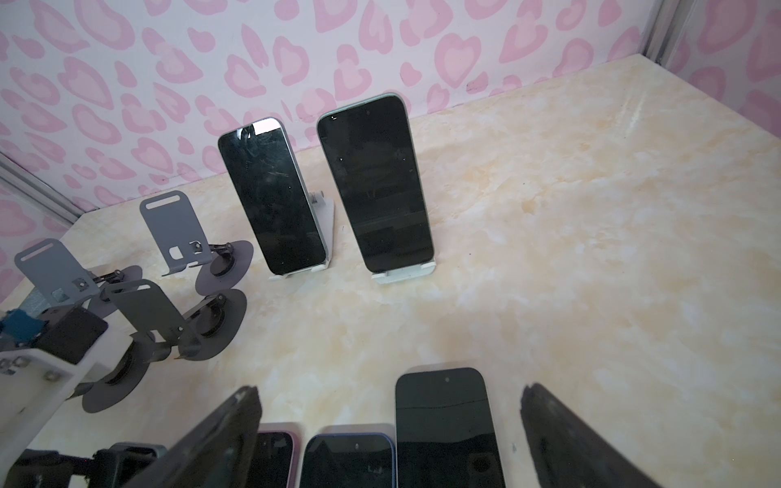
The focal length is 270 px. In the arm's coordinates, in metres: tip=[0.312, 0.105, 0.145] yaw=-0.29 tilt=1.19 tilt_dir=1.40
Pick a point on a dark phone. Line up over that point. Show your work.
Dark phone: at (446, 436)
Going straight down, the gripper lands at: (440, 450)
Offset right in the picture ≈ 0.005 m
Offset up in the picture ≈ 0.008 m
Picture right, in the arm's axes = (cos(yaw), sin(yaw)) = (cos(-0.29), sin(-0.29)) = (0.958, -0.286)
Picture up, in the arm's axes = (-sin(yaw), cos(yaw)) = (0.286, 0.958)
Move = offset right · picture right + offset up · picture up = 0.005 · (0.958, -0.286) + 0.008 · (0.286, 0.958) = (0.007, 0.006) m
Goal = tip + move = (0.312, 0.105) + (0.007, 0.006) = (0.319, 0.111) m
Distance to move = √(0.007² + 0.006²) = 0.009 m
Lined up to begin with (within 0.02 m)? 0.009 < 0.02, so yes
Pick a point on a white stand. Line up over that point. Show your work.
White stand: at (413, 271)
Going straight down, the gripper lands at: (440, 450)
Offset right in the picture ≈ -0.011 m
Offset up in the picture ≈ 0.140 m
Picture right, in the arm's axes = (cos(yaw), sin(yaw)) = (cos(-0.29), sin(-0.29)) = (0.958, -0.286)
Picture up, in the arm's axes = (-sin(yaw), cos(yaw)) = (0.286, 0.958)
Move = offset right · picture right + offset up · picture up = -0.011 · (0.958, -0.286) + 0.140 · (0.286, 0.958) = (0.030, 0.137) m
Goal = tip + move = (0.312, 0.105) + (0.030, 0.137) = (0.342, 0.242) m
Distance to move = √(0.030² + 0.137²) = 0.140 m
Lined up to begin with (within 0.02 m)? 0.140 ≥ 0.02, so no
